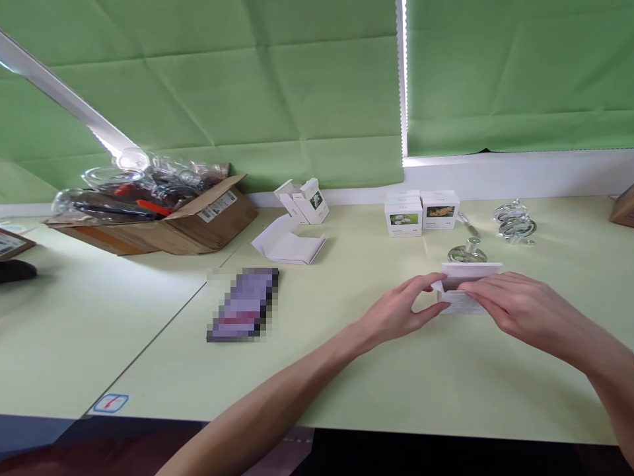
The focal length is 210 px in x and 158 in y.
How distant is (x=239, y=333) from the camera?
39.5 cm

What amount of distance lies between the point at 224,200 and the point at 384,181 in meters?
0.408

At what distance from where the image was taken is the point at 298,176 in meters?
0.609

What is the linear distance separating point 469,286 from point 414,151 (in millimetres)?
497

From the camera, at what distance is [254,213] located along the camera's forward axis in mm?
719

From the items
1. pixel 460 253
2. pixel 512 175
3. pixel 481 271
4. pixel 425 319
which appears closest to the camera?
pixel 481 271

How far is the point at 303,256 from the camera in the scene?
1.657ft

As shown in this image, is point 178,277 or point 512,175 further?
point 178,277

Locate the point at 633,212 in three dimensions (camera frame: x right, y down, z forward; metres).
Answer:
(0.663, -0.075, 0.254)

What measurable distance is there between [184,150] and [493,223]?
81.0cm

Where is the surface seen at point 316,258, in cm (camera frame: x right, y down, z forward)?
(0.2, 5.9, 48.8)

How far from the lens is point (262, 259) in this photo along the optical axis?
0.559m

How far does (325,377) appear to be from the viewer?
0.266 metres

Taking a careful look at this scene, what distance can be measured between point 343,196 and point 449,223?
352mm

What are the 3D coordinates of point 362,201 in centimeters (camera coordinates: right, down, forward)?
(13.4, -14.6, 63.0)

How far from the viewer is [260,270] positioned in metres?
0.486

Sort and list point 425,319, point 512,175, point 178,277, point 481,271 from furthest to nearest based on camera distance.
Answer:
point 178,277 → point 512,175 → point 425,319 → point 481,271

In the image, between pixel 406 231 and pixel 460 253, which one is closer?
pixel 460 253

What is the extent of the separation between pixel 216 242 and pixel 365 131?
488 millimetres

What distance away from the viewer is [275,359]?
36.0 centimetres

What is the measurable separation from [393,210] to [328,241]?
0.193 m

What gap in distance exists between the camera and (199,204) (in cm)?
53.1
